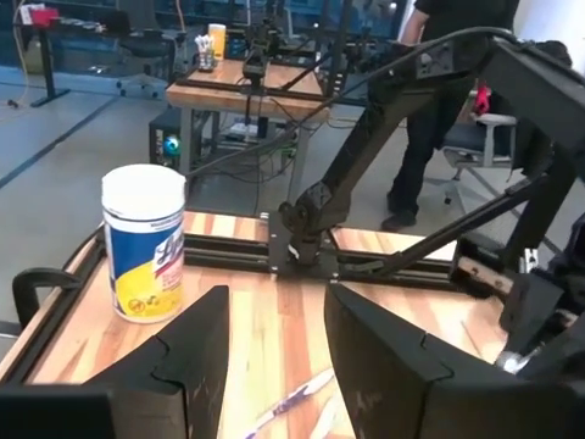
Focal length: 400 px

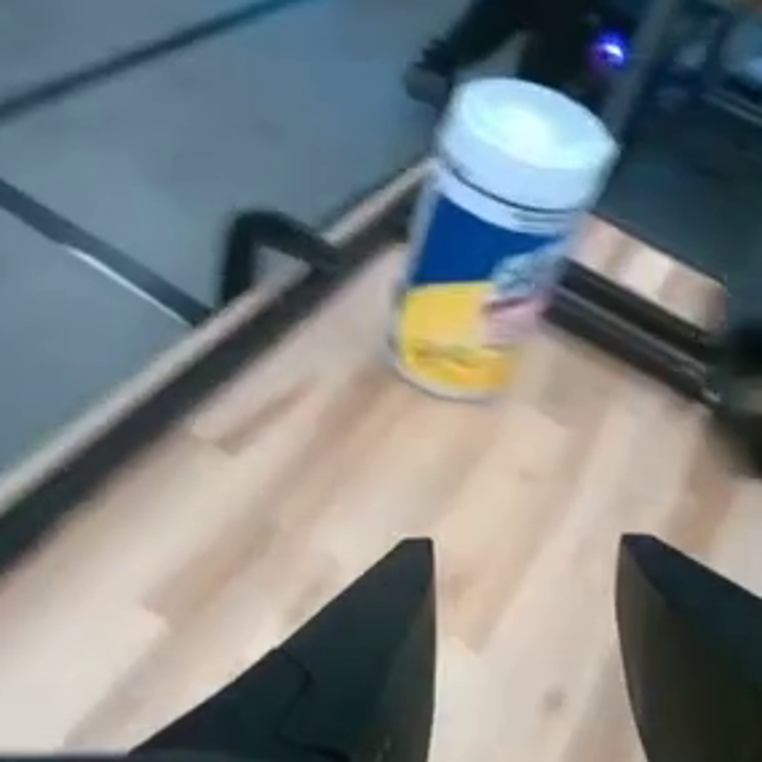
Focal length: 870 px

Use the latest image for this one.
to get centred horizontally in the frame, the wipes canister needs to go left.
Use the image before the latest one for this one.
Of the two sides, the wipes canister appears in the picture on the left.
